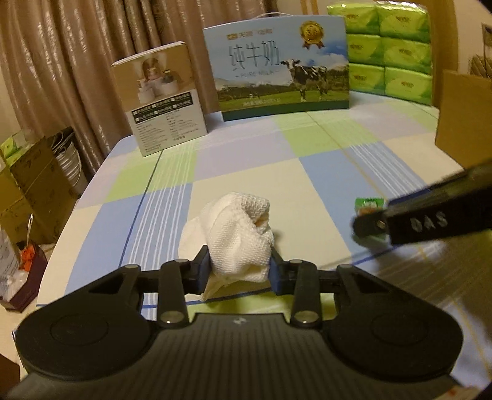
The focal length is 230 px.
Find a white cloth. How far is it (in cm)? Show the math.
Location: (231, 224)
Edge pixels: (215, 200), (239, 280)
Apparent span = √((239 - 215)² + (280 - 200)²) = 84 px
Physical span ≈ 5.4 cm
Distance = focal length · physical span / apparent span = 230 · 5.4 / 84 = 14.8 cm
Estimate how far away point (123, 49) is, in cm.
96.0
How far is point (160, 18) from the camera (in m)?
0.929
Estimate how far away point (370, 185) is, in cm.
24.0
